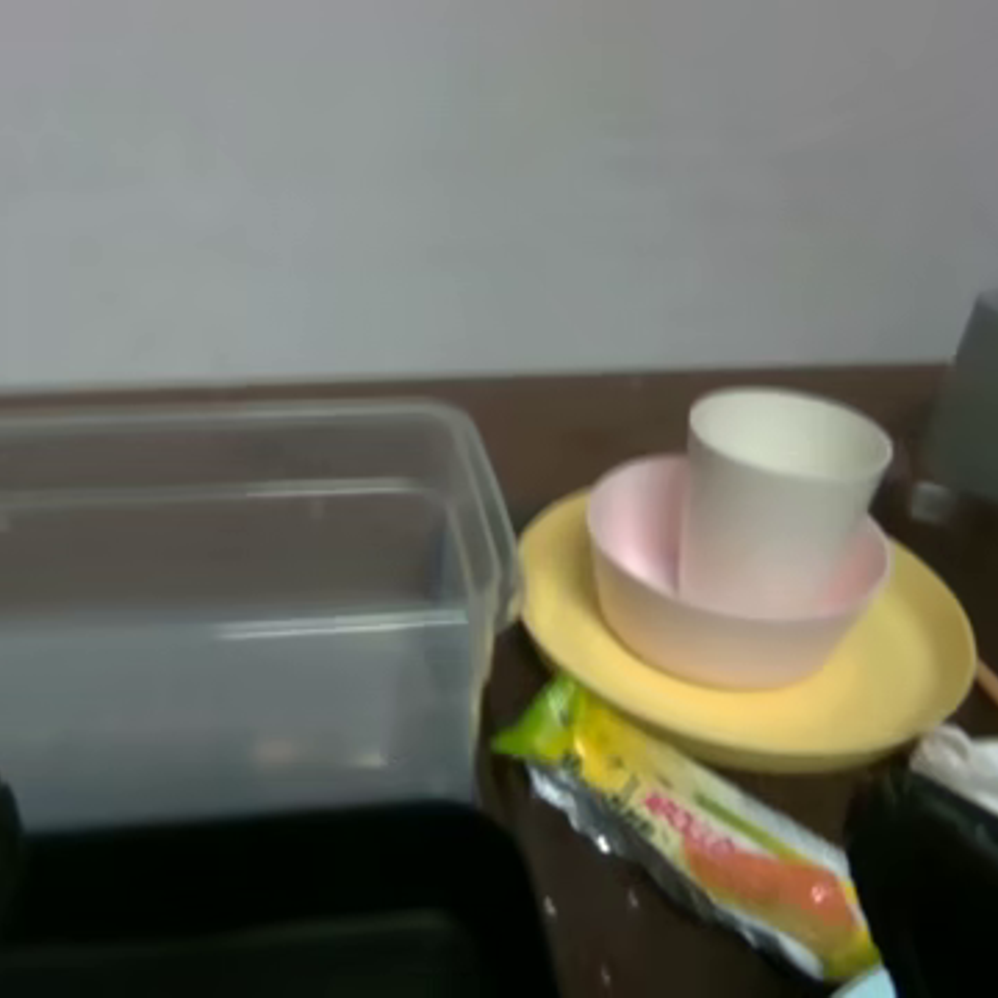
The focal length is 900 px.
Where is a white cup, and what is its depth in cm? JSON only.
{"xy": [802, 447], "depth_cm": 36.9}
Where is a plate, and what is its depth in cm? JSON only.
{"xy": [816, 724], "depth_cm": 33.3}
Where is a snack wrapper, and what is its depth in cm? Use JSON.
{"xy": [741, 863], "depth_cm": 28.1}
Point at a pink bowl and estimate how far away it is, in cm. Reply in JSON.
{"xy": [716, 647], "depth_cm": 33.4}
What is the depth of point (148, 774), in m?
0.28
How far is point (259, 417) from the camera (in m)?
0.33
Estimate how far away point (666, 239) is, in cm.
59.5
